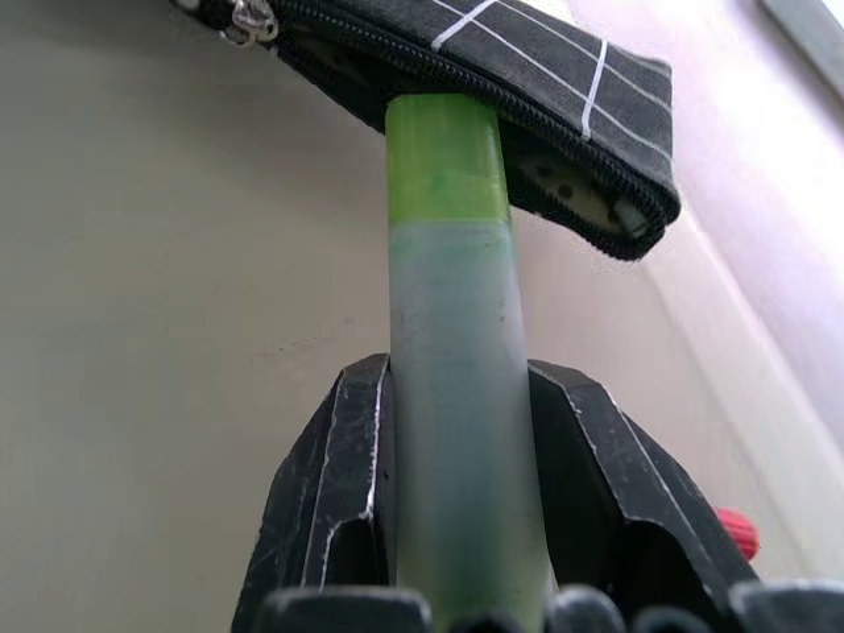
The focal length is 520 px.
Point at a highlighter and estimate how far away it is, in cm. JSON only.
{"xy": [443, 276], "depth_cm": 8.9}
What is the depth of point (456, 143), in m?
0.10
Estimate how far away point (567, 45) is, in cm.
11.5
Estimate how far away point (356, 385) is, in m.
0.08
